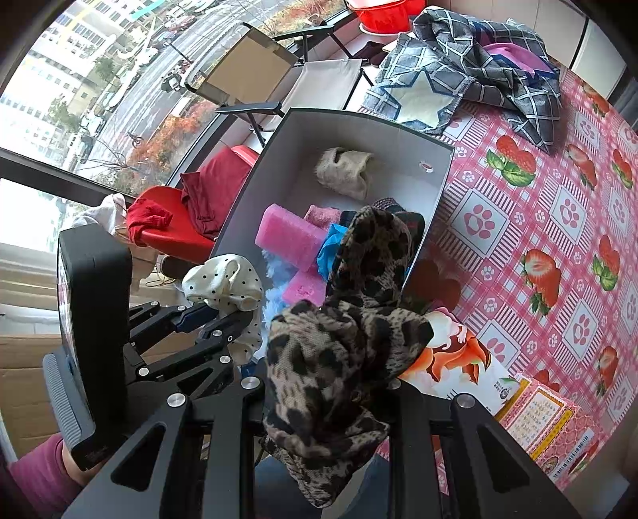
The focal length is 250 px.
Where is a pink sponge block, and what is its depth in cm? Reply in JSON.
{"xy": [284, 235], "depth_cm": 24.7}
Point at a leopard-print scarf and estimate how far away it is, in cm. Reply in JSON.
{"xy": [329, 353], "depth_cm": 6.1}
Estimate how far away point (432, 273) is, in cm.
28.4
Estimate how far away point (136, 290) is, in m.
0.758
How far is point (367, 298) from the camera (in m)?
0.092
